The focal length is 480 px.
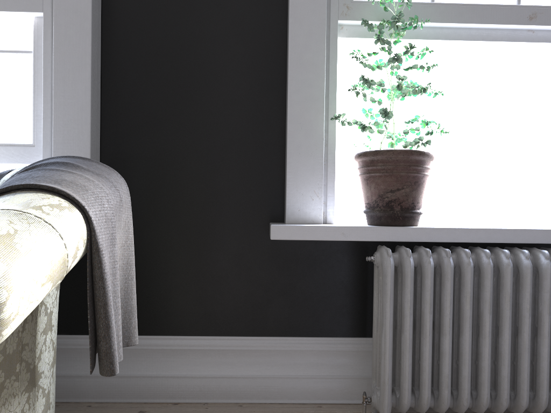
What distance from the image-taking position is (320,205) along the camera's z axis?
7.53 ft

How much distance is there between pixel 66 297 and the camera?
2411mm

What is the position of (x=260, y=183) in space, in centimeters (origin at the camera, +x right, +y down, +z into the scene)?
(-8, -16, 243)

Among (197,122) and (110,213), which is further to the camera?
(197,122)

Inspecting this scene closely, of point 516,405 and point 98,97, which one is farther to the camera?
point 98,97

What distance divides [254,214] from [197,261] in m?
0.38

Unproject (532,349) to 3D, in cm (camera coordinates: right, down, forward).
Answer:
(118, 61, 219)

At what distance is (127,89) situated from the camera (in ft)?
7.87

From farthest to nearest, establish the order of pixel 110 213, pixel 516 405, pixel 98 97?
pixel 98 97 > pixel 516 405 > pixel 110 213

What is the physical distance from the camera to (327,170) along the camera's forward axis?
2330 mm

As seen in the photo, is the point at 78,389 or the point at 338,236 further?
the point at 78,389

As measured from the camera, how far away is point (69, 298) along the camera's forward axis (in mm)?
2411

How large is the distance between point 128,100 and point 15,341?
153cm

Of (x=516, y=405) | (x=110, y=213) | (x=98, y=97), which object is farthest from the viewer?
(x=98, y=97)

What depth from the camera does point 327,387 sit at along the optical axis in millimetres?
2412

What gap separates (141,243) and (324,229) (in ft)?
3.09

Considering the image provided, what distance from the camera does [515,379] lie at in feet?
7.13

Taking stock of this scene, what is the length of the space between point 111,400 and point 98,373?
150 mm

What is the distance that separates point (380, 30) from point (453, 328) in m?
1.40

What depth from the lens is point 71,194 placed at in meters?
1.08

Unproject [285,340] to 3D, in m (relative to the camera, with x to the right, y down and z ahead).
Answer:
(0.05, 0.64, 2.44)

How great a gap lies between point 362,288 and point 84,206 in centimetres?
168

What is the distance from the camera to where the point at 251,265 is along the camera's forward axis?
2433mm
